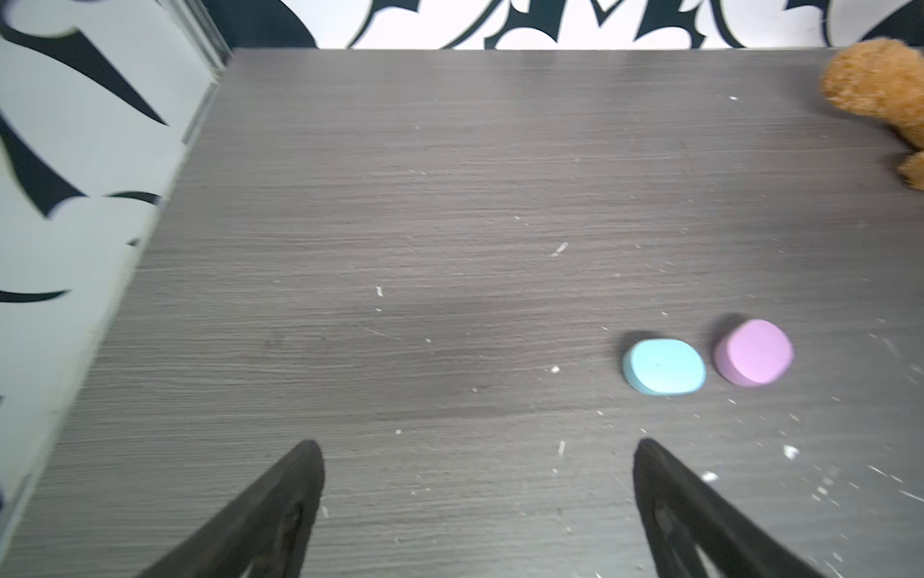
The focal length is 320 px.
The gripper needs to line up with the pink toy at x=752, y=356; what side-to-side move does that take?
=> Right by 9.2 inches
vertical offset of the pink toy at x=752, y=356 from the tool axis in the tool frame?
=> Down by 3.4 inches
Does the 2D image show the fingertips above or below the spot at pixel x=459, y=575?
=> Above
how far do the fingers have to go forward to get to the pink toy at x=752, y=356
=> Around 5.8 inches
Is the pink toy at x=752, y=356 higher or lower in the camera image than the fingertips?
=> Higher
